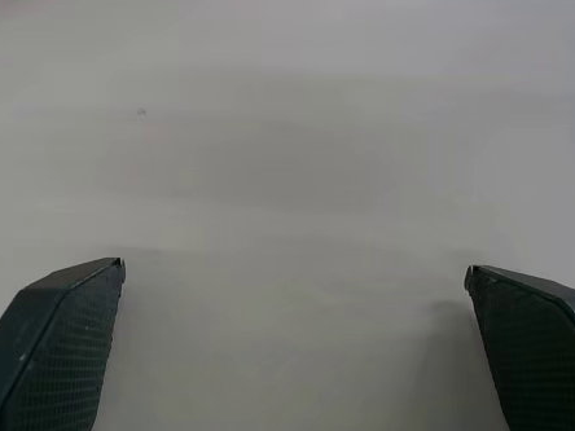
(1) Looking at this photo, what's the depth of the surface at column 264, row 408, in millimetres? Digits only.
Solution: 90
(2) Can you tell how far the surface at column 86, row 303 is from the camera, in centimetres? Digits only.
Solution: 7.7
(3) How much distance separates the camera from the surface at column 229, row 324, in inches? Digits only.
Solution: 3.9
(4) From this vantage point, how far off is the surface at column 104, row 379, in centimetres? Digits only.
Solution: 9.0
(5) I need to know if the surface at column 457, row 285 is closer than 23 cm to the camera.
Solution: Yes.
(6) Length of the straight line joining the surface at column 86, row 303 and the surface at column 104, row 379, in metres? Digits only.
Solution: 0.021
